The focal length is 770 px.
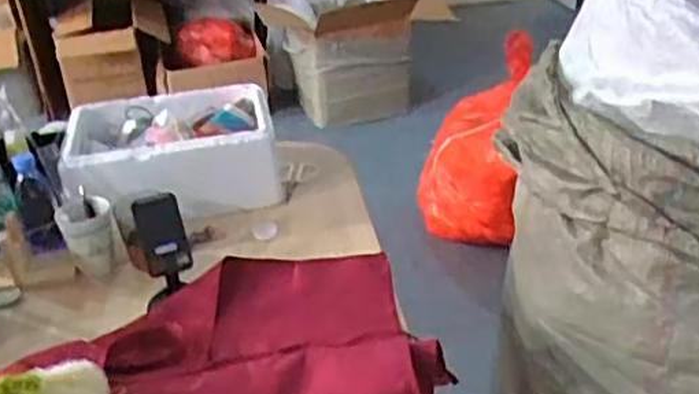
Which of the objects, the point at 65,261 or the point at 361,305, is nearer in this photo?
the point at 361,305

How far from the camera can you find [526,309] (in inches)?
46.43

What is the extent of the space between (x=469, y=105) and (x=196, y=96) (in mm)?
1170

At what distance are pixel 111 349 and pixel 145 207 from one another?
20.8 cm

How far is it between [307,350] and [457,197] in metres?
1.474

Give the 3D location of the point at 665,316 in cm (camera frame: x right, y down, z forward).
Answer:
(41.4, 15.6, 100.6)

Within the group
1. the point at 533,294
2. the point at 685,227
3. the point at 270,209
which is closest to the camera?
the point at 685,227

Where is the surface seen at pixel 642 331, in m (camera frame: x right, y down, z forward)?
(0.391, 0.179, 1.025)

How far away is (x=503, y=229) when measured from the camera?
2356 millimetres

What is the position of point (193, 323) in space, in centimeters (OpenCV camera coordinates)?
(-21.2, 17.2, 105.0)

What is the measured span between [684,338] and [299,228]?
2.000 ft

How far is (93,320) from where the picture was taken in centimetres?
112.9

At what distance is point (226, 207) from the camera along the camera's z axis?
4.494 feet

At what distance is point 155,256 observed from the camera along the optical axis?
3.645 feet

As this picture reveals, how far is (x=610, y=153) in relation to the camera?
96.6 centimetres

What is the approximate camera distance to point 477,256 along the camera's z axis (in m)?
2.422

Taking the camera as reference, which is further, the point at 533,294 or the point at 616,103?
the point at 533,294

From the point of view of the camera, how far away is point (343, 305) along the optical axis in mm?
1056

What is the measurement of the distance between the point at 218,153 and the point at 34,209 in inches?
12.12

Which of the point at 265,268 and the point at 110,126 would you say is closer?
the point at 265,268

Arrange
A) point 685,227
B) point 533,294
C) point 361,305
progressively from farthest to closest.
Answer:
point 533,294 > point 361,305 > point 685,227

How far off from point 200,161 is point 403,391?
1.923 feet

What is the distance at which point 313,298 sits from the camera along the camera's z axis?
107.7 cm
